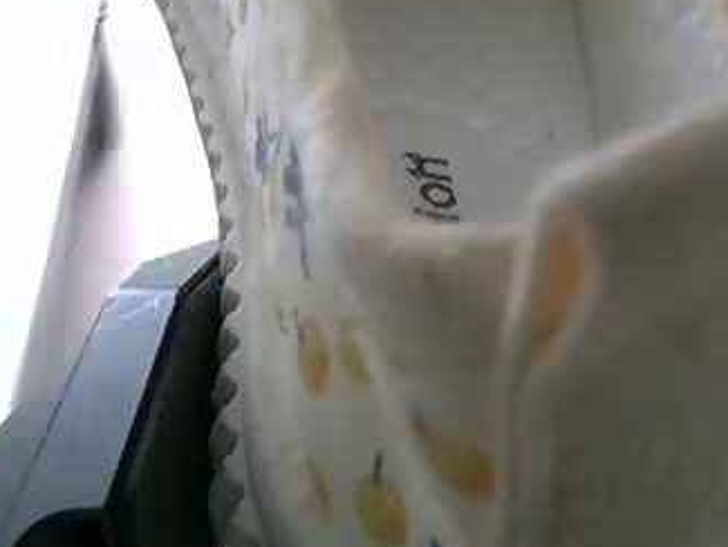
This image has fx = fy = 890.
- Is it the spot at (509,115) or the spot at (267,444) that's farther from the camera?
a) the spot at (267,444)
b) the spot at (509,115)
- b
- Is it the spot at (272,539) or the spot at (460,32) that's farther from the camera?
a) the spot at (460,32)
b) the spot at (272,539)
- a
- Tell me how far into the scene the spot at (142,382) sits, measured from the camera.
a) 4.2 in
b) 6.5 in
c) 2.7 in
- c
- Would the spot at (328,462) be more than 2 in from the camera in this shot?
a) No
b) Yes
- b
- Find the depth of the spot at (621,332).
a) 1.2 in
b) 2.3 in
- b
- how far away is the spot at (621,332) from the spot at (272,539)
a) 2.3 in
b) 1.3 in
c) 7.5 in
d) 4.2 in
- b
